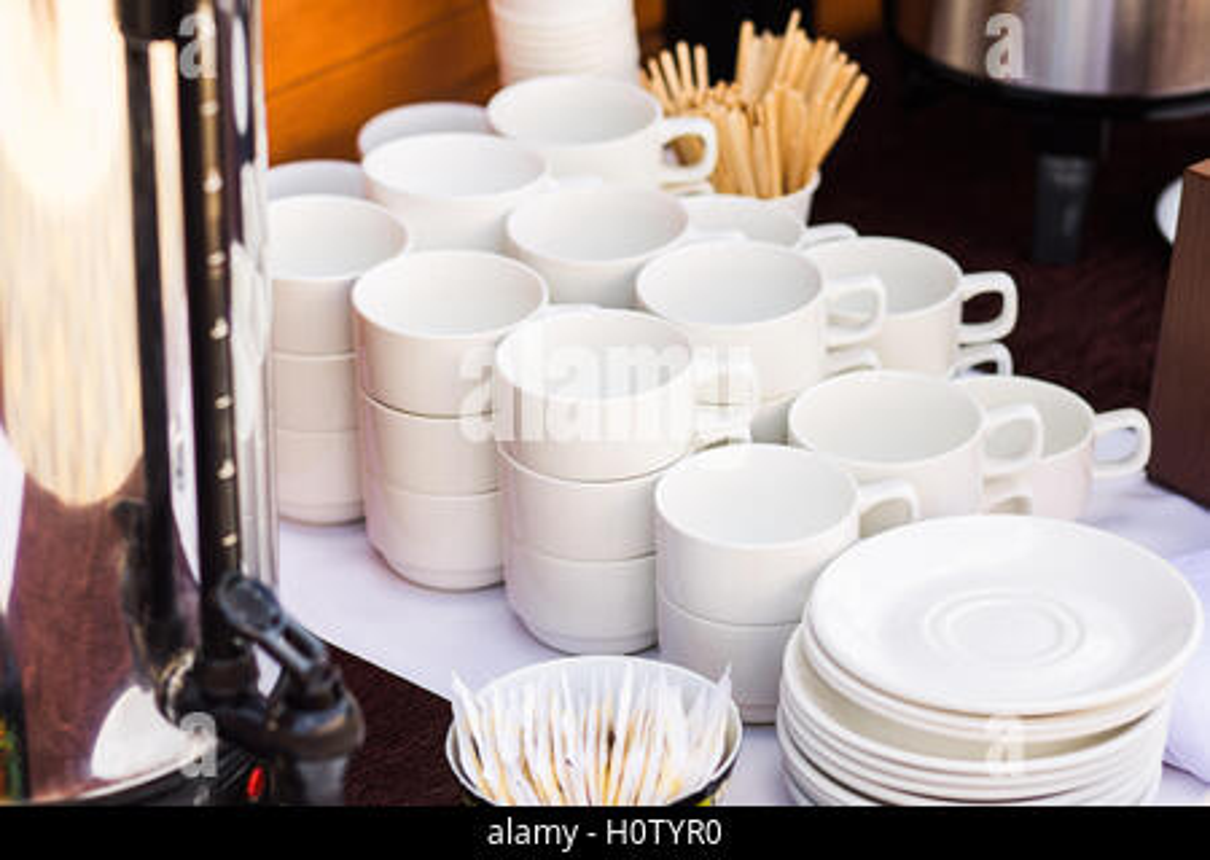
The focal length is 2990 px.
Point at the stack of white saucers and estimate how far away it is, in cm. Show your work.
Pixel: (988, 667)
Edge pixels: (783, 700), (1197, 635)
Size in the image = sqrt((1197 - 783)^2 + (700 - 635)^2) = 419 px
True size: about 15.3 cm
Depth = focal length * true size / size in the image = 2990 * 15.3 / 419 = 109.2 cm
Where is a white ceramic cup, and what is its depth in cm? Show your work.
Pixel: (611, 396)
Edge pixels: (493, 393), (759, 399)
Size in the image = sqrt((759 - 493)^2 + (399 - 393)^2) = 266 px
True size: about 10.5 cm
Depth = focal length * true size / size in the image = 2990 * 10.5 / 266 = 118.0 cm
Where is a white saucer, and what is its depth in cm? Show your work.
Pixel: (1006, 616)
Edge pixels: (808, 608), (1200, 624)
Size in the image = sqrt((1200 - 808)^2 + (624 - 608)^2) = 392 px
True size: about 14.7 cm
Depth = focal length * true size / size in the image = 2990 * 14.7 / 392 = 112.1 cm
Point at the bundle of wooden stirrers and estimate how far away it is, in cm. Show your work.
Pixel: (762, 106)
Edge pixels: (646, 87), (856, 106)
Size in the image = sqrt((856 - 646)^2 + (106 - 87)^2) = 211 px
True size: about 10.9 cm
Depth = focal length * true size / size in the image = 2990 * 10.9 / 211 = 154.5 cm
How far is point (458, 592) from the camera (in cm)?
126.6
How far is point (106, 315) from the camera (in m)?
0.975
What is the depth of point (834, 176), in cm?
176.8
